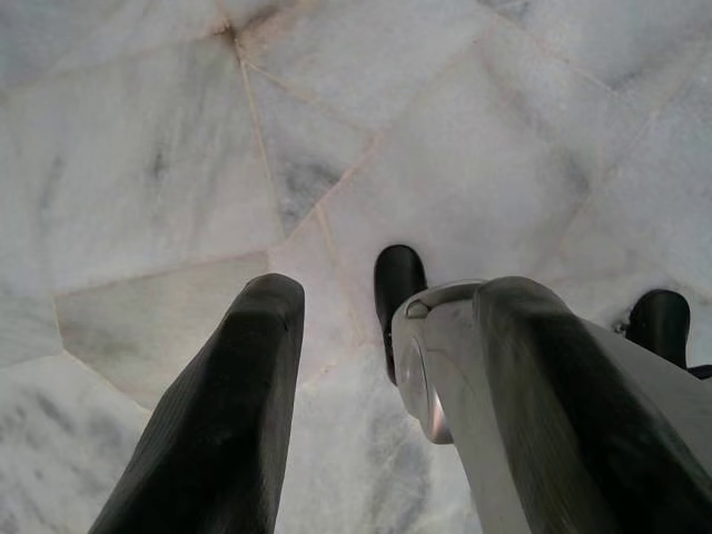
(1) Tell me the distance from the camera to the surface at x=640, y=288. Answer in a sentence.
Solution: The estimated depth of the surface at x=640, y=288 from the camera is 60.8 cm.
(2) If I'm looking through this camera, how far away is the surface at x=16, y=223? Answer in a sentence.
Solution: Relative to the camera, the surface at x=16, y=223 sits at a depth of 66.5 cm.
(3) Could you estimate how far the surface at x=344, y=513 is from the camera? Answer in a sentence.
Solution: Measured from the camera, the surface at x=344, y=513 is 65.1 cm away.
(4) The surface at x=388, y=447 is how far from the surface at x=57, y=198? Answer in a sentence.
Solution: distance from the surface at x=57, y=198 to the surface at x=388, y=447 is roughly 60.0 cm
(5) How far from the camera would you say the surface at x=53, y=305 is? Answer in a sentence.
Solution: The z-distance from the camera to the surface at x=53, y=305 is 66.5 cm.
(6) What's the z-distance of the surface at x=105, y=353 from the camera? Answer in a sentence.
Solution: From the viewpoint of this photo, the surface at x=105, y=353 is 66.1 cm away.
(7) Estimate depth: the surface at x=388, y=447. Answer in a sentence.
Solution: The range from the camera to the surface at x=388, y=447 is 64.0 cm.
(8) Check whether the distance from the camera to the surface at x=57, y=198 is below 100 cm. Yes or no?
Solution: Yes.
